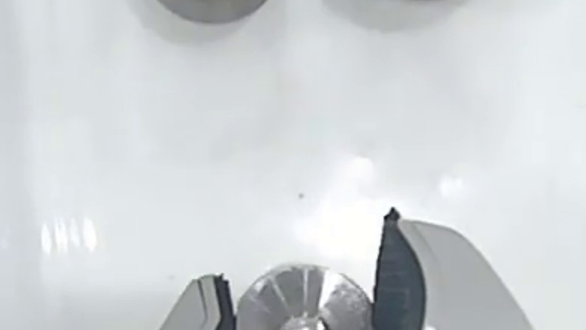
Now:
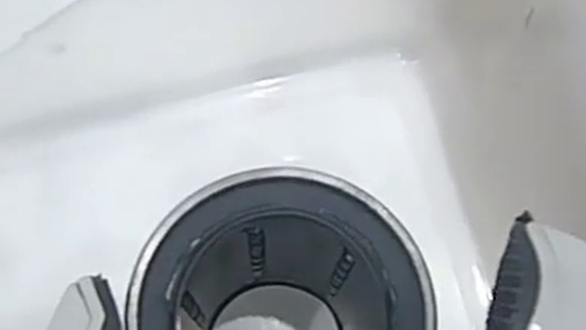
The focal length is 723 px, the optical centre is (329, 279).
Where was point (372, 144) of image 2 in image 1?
out of view
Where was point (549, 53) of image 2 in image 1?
out of view
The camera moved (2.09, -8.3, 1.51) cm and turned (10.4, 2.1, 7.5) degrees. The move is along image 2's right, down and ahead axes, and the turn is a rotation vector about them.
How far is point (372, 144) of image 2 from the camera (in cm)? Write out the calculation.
Match in image 1: out of view, so can't triangulate
Depth ≈ 20.0 cm
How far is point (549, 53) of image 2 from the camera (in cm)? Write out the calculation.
Match in image 1: out of view, so can't triangulate
Depth ≈ 14.3 cm
